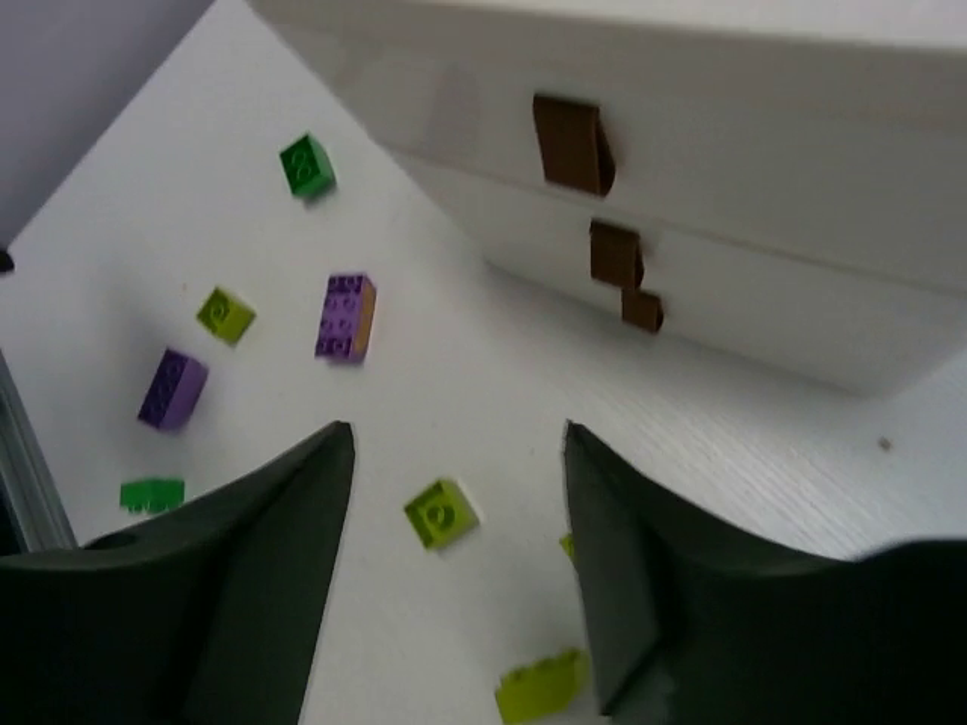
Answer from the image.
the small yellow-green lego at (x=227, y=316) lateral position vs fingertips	Left by 20 cm.
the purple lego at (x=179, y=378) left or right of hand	Left.
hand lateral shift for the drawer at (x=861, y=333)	Right by 15 cm.
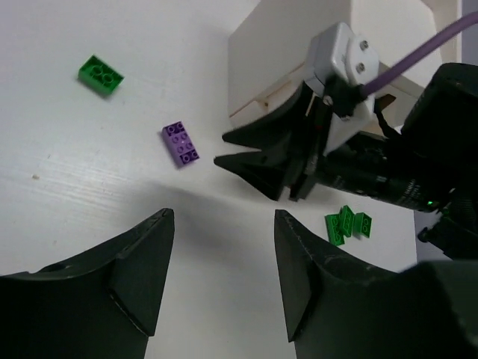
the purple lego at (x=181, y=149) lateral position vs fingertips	Left by 7 cm.
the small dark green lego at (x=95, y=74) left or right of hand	Left.
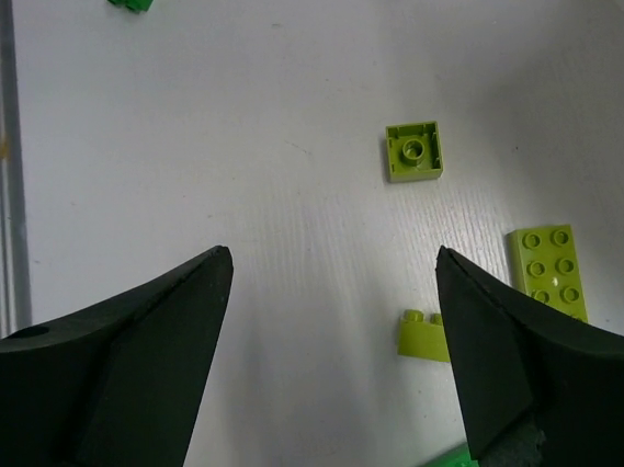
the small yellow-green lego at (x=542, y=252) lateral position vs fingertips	Right by 12 cm.
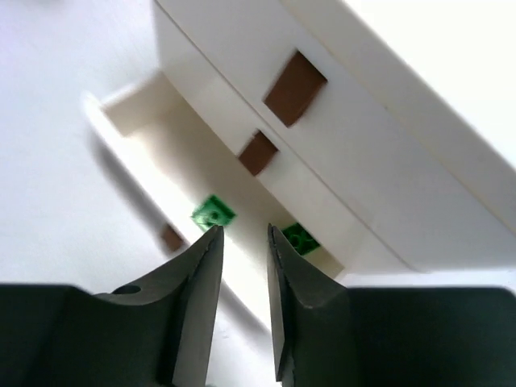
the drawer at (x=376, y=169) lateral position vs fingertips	Right by 6 cm.
